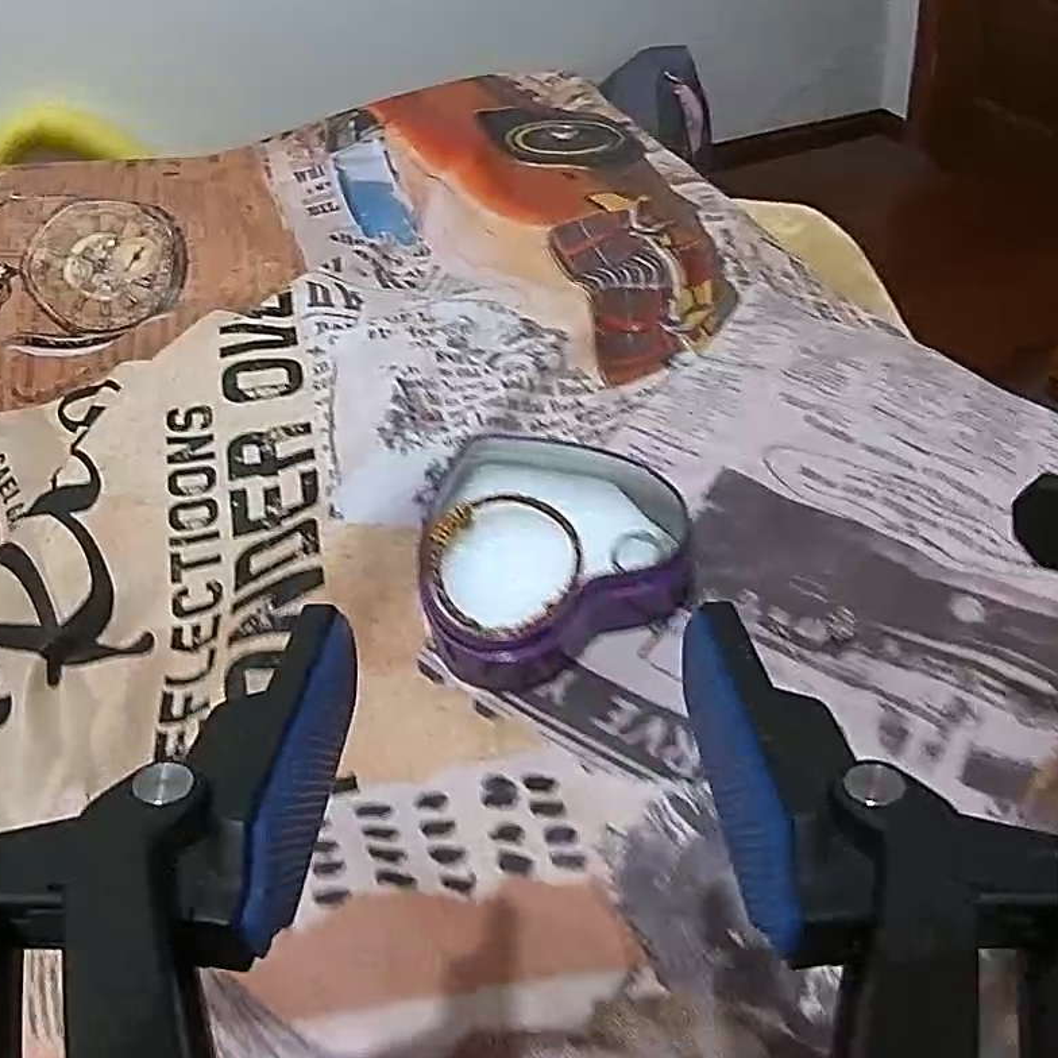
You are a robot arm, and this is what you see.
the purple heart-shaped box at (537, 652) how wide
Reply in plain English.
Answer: The breadth of the purple heart-shaped box at (537, 652) is about 97 millimetres.
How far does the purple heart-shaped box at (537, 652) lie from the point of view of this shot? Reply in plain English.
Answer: The distance from the camera to the purple heart-shaped box at (537, 652) is 269 millimetres.
